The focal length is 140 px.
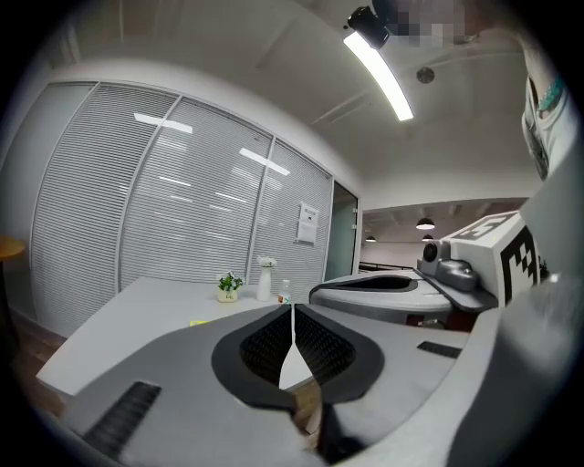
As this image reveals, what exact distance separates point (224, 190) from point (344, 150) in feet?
8.289

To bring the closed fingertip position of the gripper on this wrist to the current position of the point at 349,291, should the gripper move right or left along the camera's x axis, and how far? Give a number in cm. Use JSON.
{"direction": "right", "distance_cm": 3.4}

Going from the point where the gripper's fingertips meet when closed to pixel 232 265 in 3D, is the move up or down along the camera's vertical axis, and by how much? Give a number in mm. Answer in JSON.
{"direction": "down", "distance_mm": 244}

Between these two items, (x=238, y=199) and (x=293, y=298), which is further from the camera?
(x=293, y=298)

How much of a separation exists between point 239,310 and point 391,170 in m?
3.474

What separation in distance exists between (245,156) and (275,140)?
479 millimetres

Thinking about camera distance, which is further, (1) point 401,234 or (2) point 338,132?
(1) point 401,234

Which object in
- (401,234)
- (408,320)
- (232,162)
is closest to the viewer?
(408,320)

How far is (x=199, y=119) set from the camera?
0.970m

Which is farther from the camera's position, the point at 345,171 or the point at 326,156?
the point at 345,171

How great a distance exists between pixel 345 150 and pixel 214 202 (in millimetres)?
2701

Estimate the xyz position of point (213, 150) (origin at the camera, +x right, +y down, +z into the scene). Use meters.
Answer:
(-0.764, -0.799, 1.088)

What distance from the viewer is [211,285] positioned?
1034 mm

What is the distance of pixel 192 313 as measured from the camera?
1.720ft

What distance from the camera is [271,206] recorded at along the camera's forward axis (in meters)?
1.484

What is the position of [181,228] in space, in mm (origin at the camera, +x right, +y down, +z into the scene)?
(-917, -47, 945)

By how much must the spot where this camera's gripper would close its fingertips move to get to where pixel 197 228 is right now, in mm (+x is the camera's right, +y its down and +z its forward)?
(-817, -102, 920)

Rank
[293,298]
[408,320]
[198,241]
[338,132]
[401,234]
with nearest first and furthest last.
[408,320] < [198,241] < [293,298] < [338,132] < [401,234]

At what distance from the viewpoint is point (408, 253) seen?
13.837 ft

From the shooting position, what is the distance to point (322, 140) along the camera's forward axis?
207.3 centimetres

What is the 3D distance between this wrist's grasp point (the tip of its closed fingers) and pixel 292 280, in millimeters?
1596

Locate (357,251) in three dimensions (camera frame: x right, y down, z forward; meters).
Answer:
(1.288, 0.343, 2.601)

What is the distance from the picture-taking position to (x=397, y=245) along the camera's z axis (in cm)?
454.9

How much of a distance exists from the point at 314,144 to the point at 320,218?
1.195 m

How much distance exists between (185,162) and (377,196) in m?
3.145

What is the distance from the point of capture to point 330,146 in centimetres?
220.8

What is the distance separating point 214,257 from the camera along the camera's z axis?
1115mm
